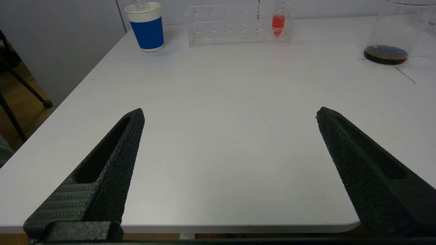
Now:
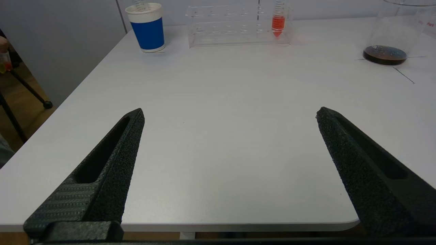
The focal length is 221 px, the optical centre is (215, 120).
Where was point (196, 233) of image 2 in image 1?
[196, 234]
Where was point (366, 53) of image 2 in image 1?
[366, 52]
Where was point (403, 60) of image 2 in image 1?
[404, 59]
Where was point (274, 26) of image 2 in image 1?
[274, 26]
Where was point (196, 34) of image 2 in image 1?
[195, 34]
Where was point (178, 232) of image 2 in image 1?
[178, 234]
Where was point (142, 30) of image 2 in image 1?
[141, 30]
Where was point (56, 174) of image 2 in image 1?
[54, 175]
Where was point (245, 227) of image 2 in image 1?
[245, 229]
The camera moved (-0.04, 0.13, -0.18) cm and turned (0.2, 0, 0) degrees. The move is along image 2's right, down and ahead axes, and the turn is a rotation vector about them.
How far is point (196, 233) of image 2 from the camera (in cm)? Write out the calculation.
Match in image 1: (196, 234)
Lens distortion: small
With the camera's turn undone = (196, 234) rotated by (-0.2, 0, 0) degrees = (196, 235)
Disparity in y = 235 - 233 = 2 px, too small to triangulate
Depth by eye ≈ 22.0 cm
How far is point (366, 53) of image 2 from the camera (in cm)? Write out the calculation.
Match in image 1: (366, 52)
Lens distortion: small
With the camera's turn undone = (366, 52) rotated by (-0.2, 0, 0) degrees = (366, 53)
Disparity in x = 366 - 366 = 0 px, too small to triangulate
Depth by eye ≈ 42.7 cm
